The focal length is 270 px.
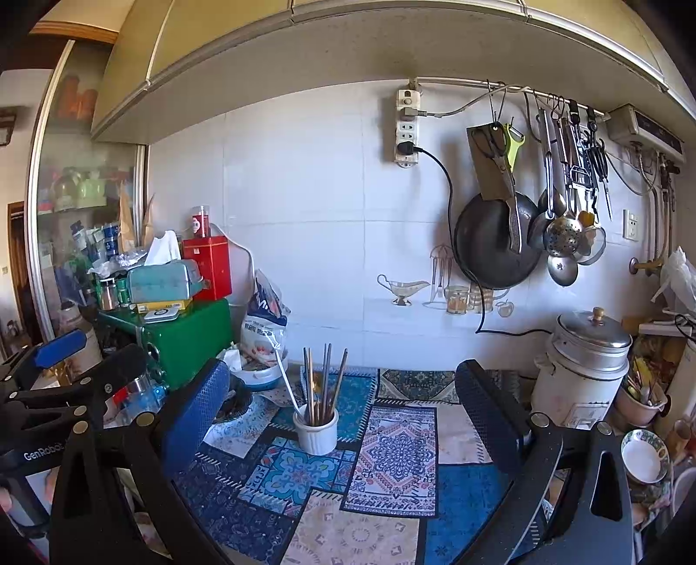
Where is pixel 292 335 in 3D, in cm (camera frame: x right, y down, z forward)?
(-14.3, 14.6, 80.0)

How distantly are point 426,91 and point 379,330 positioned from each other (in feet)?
2.123

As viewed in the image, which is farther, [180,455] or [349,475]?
[349,475]

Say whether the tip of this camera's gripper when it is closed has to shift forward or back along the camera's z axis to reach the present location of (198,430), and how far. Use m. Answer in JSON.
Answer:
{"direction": "back", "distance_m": 0.048}

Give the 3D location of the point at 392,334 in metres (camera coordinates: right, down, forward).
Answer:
(0.141, 0.128, 0.714)

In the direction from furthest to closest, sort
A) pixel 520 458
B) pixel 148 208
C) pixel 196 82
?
pixel 148 208, pixel 196 82, pixel 520 458

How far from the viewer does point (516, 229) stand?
46.0 centimetres

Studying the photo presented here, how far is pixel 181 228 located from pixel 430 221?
819mm

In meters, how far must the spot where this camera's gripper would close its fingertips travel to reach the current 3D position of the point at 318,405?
0.471

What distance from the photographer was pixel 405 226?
63.3 cm

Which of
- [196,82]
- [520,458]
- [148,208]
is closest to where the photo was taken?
[520,458]

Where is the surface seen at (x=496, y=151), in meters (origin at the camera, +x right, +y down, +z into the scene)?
(0.335, -0.292, 0.448)

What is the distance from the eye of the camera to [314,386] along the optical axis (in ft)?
1.838

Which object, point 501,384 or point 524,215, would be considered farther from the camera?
point 501,384

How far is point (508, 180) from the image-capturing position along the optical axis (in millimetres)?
446

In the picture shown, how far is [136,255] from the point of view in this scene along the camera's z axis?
0.685 meters

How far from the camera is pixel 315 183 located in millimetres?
665

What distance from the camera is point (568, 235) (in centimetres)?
44.3

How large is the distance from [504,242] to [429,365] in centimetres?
39.1

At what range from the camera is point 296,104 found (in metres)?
0.617

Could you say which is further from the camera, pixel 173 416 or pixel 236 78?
pixel 236 78

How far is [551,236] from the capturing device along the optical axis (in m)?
0.460

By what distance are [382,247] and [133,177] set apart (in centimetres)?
103.7

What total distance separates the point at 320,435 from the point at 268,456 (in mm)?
139

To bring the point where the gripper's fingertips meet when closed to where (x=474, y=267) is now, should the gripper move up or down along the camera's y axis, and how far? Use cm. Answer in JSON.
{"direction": "up", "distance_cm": 8.1}

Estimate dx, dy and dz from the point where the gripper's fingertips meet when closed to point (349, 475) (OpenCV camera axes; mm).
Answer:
(19, 340, 313)

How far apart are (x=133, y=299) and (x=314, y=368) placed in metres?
0.584
